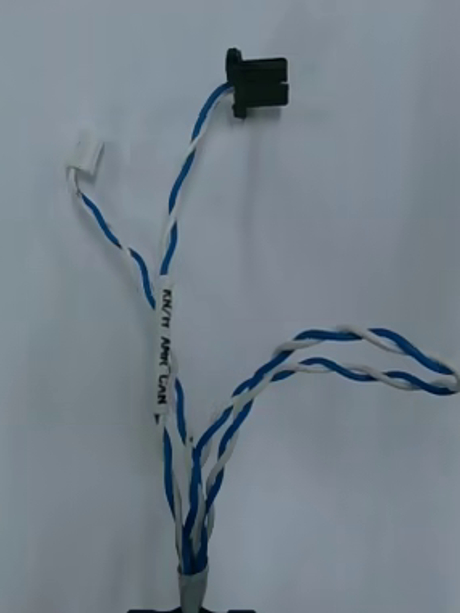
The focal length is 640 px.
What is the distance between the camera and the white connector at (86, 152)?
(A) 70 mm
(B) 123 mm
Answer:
B
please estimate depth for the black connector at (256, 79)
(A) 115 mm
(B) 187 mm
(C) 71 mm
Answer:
A
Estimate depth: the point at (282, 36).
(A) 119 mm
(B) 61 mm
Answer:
A
